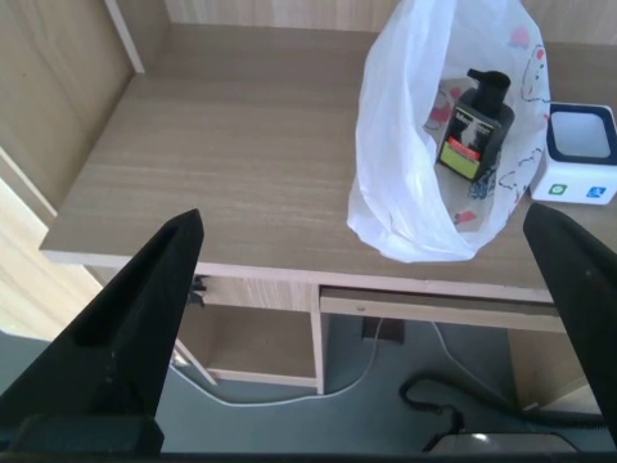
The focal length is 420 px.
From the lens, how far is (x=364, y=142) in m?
0.439

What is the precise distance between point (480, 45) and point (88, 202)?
0.509m

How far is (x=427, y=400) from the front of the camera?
102.0 cm

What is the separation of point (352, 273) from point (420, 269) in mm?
72

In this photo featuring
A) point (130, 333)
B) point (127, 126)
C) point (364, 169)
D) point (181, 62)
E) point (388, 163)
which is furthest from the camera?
point (181, 62)

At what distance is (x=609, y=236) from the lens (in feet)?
1.551

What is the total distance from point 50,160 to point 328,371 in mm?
777

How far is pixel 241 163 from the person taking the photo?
54.0 centimetres

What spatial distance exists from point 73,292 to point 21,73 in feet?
1.285

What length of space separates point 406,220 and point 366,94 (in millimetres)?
171

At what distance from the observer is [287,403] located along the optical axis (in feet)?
3.364

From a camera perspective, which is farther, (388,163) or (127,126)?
(127,126)

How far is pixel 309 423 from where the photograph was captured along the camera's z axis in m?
0.998

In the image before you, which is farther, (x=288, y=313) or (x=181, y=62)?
(x=288, y=313)

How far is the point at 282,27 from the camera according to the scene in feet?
2.340

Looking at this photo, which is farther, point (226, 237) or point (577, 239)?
point (226, 237)

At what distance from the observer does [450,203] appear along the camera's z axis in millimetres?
500

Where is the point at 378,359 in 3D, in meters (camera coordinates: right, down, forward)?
(0.177, 0.327, 1.079)

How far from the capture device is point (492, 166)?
491 millimetres

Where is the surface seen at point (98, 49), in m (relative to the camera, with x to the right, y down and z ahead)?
(-0.283, -0.244, 0.583)

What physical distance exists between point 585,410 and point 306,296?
0.741 meters

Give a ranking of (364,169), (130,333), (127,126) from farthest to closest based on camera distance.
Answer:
(127,126) > (364,169) > (130,333)

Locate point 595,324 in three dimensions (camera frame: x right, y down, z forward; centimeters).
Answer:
(6.5, 2.1, 9.5)
